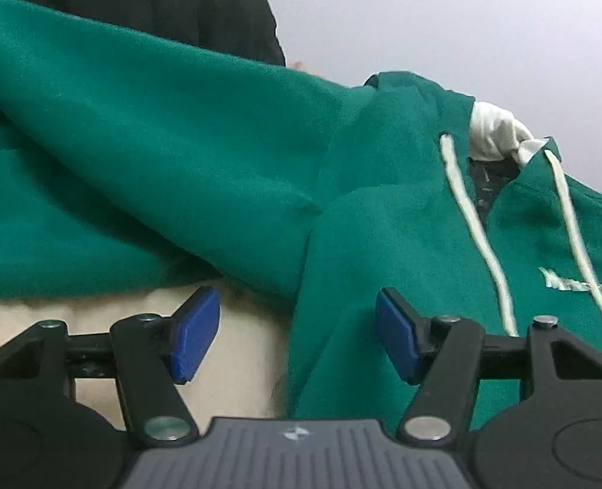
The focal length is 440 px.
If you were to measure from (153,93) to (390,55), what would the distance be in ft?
4.397

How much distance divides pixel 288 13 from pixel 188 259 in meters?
1.372

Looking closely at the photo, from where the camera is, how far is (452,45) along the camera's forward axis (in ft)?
4.266

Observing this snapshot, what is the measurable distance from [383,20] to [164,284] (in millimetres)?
1371

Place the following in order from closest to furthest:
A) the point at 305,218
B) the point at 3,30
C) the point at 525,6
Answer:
1. the point at 3,30
2. the point at 305,218
3. the point at 525,6

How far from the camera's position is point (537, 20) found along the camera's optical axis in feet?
3.901

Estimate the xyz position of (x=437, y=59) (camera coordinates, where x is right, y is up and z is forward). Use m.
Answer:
(0.457, 0.608, 1.337)

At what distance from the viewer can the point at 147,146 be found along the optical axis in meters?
0.169

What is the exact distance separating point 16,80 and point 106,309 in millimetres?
101

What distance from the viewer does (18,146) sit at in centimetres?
15.6

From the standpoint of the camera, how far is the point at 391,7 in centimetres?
126.8

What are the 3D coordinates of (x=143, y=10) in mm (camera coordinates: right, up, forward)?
(-122, 176, 291)

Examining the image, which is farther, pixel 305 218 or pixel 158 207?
pixel 305 218

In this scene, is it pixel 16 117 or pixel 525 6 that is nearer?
pixel 16 117

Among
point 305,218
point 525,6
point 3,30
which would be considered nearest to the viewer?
point 3,30

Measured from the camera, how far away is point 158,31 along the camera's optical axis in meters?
0.305

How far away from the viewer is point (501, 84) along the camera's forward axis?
4.384 ft

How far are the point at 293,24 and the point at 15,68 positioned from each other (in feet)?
4.542

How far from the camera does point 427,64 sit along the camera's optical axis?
1.352 metres

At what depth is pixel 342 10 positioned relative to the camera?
1.303 metres

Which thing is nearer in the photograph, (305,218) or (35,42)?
(35,42)

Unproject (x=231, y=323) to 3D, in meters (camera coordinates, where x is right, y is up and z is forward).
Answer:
(-0.032, -0.037, 0.205)

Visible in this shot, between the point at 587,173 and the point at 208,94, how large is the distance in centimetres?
169.1
